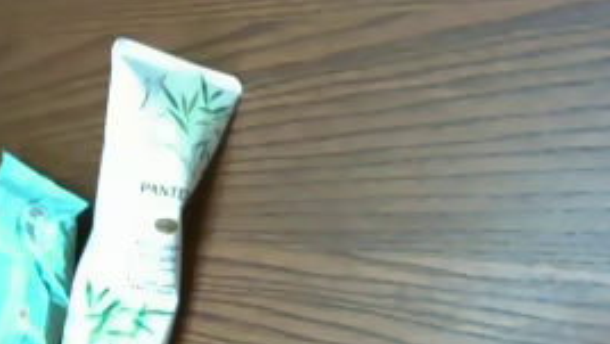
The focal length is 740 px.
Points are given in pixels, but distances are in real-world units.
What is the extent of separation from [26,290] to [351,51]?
22.2 centimetres

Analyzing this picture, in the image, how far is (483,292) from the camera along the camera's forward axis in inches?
13.40

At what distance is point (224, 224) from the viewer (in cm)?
39.6

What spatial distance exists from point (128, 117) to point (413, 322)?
0.551 ft

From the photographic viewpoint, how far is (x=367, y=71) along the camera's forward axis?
0.38m

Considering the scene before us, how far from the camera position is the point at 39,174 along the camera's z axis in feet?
1.36

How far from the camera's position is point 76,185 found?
1.434 feet

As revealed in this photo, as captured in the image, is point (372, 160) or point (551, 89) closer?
point (551, 89)

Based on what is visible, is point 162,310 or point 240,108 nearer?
point 162,310

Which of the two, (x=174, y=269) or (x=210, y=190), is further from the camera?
(x=210, y=190)

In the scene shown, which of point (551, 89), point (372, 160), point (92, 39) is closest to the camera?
point (551, 89)

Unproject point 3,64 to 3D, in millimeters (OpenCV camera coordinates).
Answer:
(-197, -70, 477)

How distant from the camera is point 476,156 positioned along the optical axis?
0.35 metres

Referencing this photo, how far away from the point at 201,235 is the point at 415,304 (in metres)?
0.12

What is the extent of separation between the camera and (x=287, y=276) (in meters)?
0.38

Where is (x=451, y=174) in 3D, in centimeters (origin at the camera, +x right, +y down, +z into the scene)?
(6.8, 0.2, 35.6)

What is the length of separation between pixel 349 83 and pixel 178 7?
4.61 inches

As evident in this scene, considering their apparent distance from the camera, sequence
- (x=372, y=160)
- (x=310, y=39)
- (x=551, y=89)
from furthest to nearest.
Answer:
(x=310, y=39)
(x=372, y=160)
(x=551, y=89)

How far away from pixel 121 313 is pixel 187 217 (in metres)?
0.07

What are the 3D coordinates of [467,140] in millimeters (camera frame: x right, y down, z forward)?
(75, -14, 357)

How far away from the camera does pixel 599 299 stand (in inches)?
12.69

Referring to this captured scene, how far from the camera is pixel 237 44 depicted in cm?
41.3

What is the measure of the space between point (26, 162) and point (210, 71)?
0.15m
